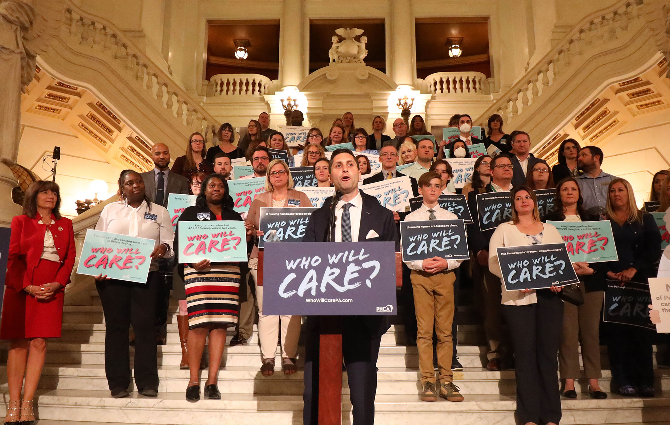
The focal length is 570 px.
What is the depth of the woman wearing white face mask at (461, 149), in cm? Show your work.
Edge pixels: (449, 156), (470, 156)
True size ≈ 27.8 cm
Size in pixels = 470 - 449 = 21 px
Depth = focal length · true size / size in pixels = 570 · 27.8 / 21 = 754.6 cm
